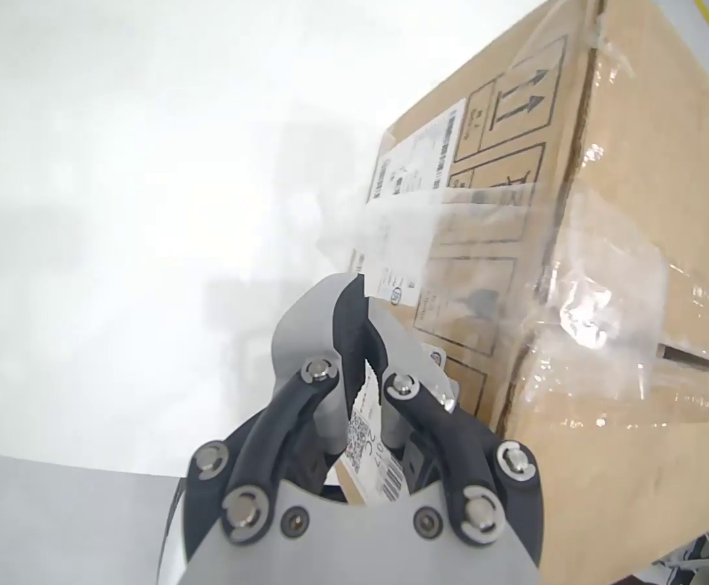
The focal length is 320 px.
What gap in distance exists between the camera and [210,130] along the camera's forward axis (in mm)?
186

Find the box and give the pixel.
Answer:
(612, 215)

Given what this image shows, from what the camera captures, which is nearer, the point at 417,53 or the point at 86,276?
the point at 86,276

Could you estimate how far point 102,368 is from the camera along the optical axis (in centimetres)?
18.5

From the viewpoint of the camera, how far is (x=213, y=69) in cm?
18.2

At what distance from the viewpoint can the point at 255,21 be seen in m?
0.185

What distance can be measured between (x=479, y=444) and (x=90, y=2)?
27.4 cm

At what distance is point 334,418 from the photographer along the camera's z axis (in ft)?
0.292

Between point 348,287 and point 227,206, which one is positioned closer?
point 348,287

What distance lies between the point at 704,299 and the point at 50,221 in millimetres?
333

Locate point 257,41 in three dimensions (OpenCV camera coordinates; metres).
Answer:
(-0.058, -0.151, 0.188)

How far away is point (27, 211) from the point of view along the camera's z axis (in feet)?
0.538

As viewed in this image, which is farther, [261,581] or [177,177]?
[177,177]

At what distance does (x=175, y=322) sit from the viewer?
0.194m

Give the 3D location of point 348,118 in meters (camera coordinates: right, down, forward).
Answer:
(-0.004, -0.117, 0.213)

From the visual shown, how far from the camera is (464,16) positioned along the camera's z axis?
250 mm

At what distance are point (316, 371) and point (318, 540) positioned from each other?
0.041m
